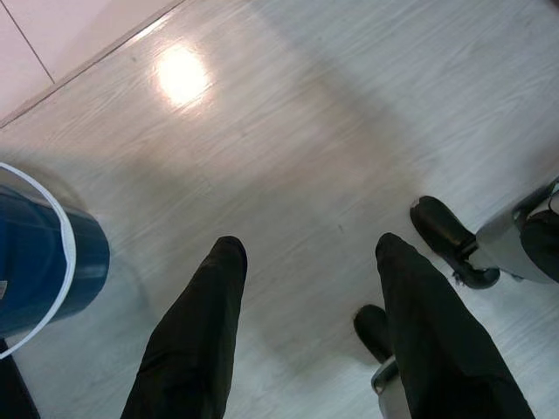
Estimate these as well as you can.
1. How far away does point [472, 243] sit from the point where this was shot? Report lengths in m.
Maybe 0.548 metres.
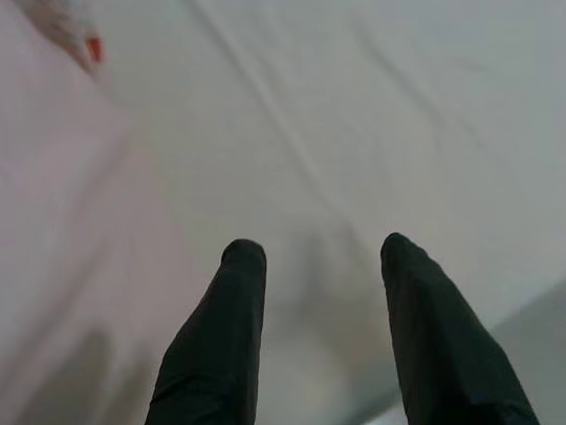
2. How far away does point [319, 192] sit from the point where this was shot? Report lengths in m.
Maybe 0.441 metres.
